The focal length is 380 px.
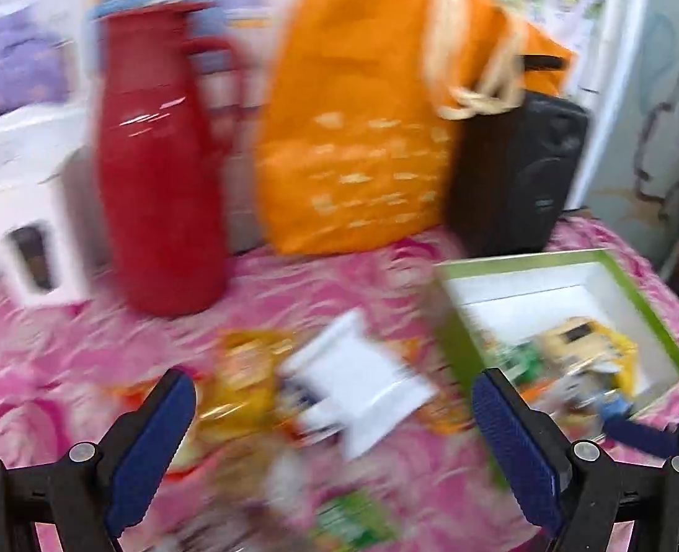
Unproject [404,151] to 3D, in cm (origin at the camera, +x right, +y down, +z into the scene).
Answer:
(7.1, -13.5, 39.6)

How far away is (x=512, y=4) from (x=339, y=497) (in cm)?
55.0

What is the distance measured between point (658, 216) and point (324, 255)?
3.311ft

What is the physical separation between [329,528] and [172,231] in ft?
0.893

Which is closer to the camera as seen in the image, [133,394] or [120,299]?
[133,394]

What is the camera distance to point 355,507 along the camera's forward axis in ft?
0.727

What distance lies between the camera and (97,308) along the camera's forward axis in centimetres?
34.1

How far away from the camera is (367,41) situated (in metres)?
0.284

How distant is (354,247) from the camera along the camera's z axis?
0.434 m

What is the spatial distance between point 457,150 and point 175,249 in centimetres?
35.0

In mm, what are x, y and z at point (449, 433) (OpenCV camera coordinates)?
(93, 134, 296)

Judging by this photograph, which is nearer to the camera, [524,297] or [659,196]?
[524,297]

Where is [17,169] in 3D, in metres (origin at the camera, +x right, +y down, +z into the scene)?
(-0.333, -0.108, 0.279)

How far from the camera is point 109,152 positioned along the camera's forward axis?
10.27 inches

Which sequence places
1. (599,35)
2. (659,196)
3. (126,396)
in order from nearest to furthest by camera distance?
(126,396), (599,35), (659,196)

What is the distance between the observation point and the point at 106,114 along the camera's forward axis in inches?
9.72

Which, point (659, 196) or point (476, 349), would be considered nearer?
point (476, 349)

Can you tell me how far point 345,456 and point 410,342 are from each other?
0.115m

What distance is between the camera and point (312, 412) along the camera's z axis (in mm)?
268

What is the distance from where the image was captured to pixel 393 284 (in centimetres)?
41.9

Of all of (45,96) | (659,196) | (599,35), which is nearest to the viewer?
(45,96)

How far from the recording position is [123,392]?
237 millimetres

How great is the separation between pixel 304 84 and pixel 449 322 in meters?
0.242
